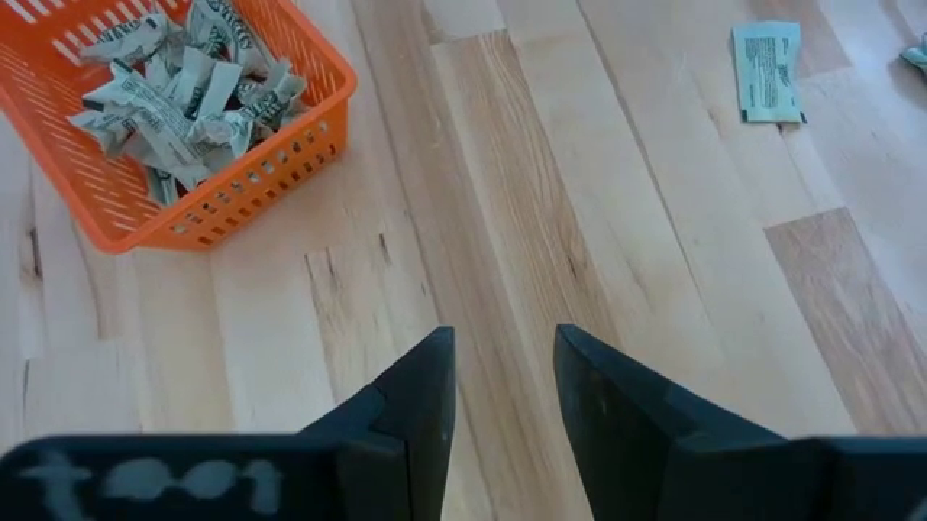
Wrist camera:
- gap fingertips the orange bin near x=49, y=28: 0.27 meters
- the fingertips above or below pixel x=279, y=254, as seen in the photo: below
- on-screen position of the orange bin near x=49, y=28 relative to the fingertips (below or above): above
